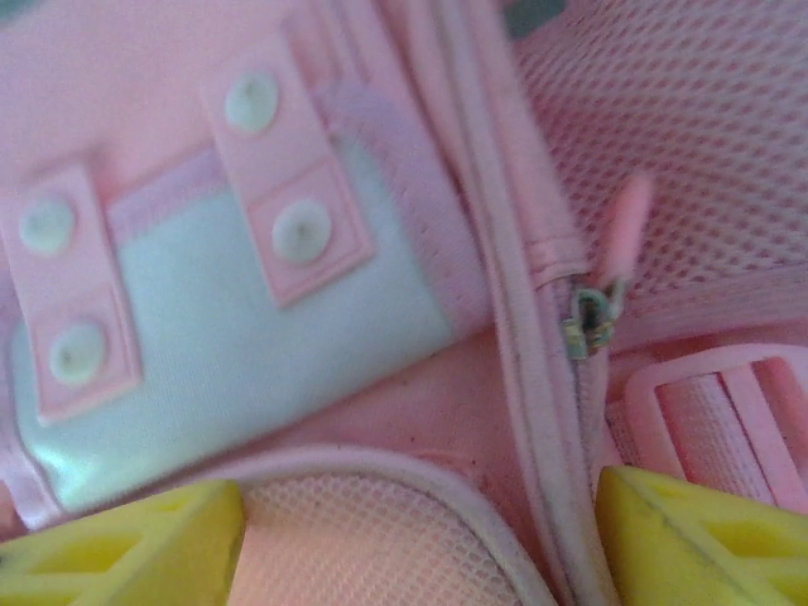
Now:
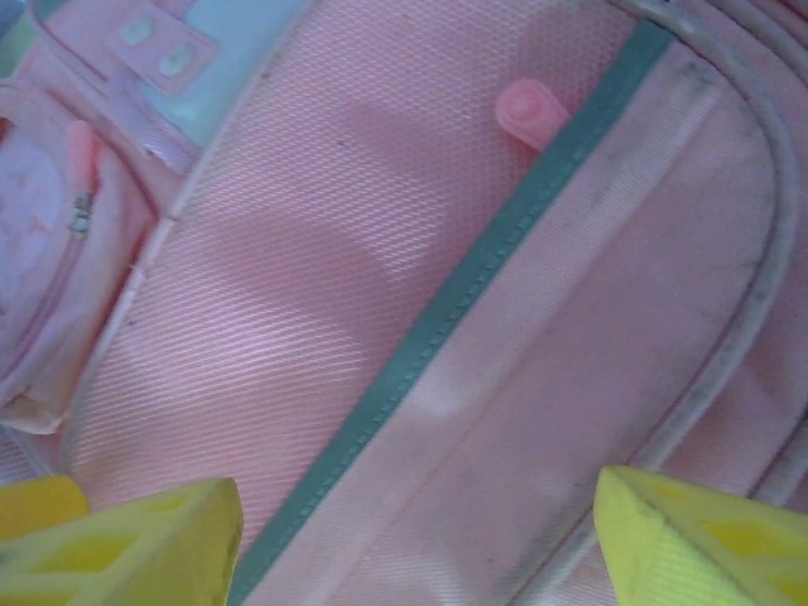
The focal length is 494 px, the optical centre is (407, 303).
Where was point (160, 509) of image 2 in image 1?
on the gripper
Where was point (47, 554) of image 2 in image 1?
on the gripper
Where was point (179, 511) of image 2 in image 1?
on the gripper
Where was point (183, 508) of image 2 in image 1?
on the gripper
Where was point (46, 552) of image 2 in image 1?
on the gripper
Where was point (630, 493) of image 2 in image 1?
on the gripper
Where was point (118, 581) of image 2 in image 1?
on the gripper
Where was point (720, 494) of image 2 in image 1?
on the gripper
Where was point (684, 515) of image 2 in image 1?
on the gripper
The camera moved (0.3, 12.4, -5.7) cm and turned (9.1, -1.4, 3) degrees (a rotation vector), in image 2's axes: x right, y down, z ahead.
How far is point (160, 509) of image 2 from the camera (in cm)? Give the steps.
Same point in image 1: it moves with the camera, so can't triangulate
Estimated depth ≈ 7.8 cm
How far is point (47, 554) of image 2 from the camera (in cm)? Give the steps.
Same point in image 1: it moves with the camera, so can't triangulate
Estimated depth ≈ 6.6 cm
